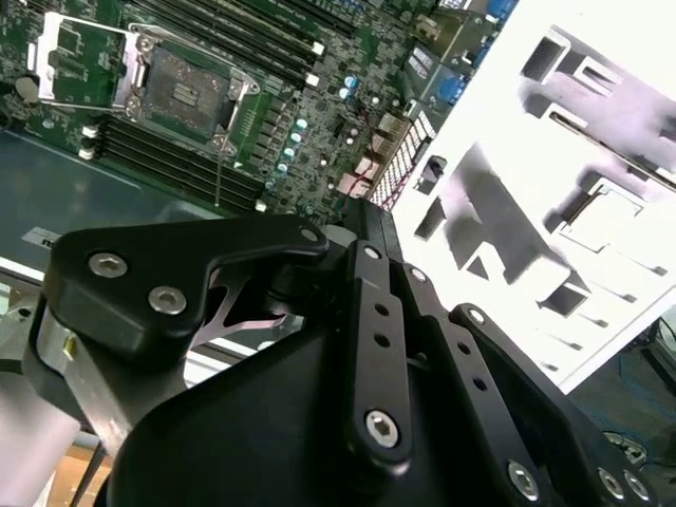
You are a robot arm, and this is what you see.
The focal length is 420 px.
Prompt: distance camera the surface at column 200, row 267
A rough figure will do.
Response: 83 mm

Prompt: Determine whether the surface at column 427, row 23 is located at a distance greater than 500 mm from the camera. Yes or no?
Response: No

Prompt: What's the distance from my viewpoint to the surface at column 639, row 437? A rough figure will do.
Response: 1866 mm

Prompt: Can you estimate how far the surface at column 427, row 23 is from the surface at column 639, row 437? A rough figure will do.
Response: 2300 mm

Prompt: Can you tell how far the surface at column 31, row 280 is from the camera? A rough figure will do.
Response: 241 mm

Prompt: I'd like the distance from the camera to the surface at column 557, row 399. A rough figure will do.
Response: 93 mm

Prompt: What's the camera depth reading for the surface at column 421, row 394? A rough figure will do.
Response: 85 mm

